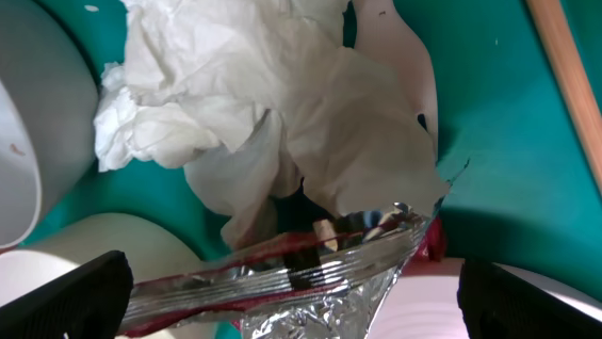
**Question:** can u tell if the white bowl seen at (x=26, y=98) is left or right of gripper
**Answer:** Left, judging by the image.

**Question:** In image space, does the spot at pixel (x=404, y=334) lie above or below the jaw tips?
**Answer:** The spot at pixel (x=404, y=334) appears below the jaw tips in the shot.

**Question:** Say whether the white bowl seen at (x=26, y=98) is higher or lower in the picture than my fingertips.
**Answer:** In the picture, the white bowl seen at (x=26, y=98) appears higher than the fingertips.

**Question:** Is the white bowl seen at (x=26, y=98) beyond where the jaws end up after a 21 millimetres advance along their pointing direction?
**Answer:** Yes

